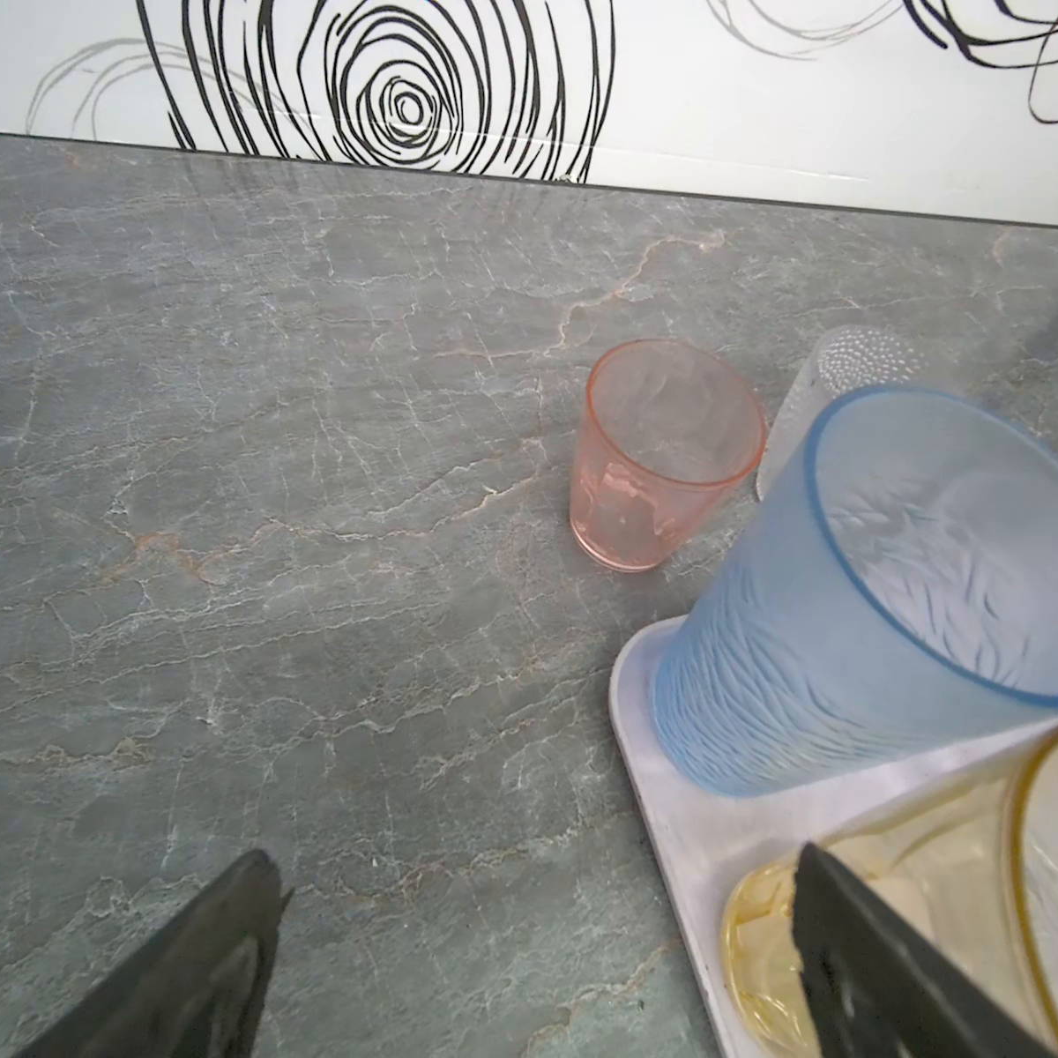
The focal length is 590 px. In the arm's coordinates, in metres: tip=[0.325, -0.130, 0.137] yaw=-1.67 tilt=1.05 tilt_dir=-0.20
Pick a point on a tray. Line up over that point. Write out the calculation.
Tray: pixel (717, 835)
Going straight down, the gripper lands at: (467, 921)
Gap right in the image ≈ 0.095 m
Gap up in the image ≈ 0.027 m
Image right, in the arm's axes = (cos(yaw), sin(yaw)) = (cos(-1.67), sin(-1.67)) = (-0.099, -0.995)
Image up, in the arm's axes = (-sin(yaw), cos(yaw)) = (0.995, -0.099)
Move = gap right · image right + gap up · image up = 0.095 · (-0.099, -0.995) + 0.027 · (0.995, -0.099) = (0.017, -0.097) m
Target = tip + move = (0.325, -0.130) + (0.017, -0.097) = (0.342, -0.227) m
Distance to move = √(0.017² + (-0.097)²) = 0.098 m
Lined up before moving (within 0.02 m)? 0.098 ≥ 0.02, so no
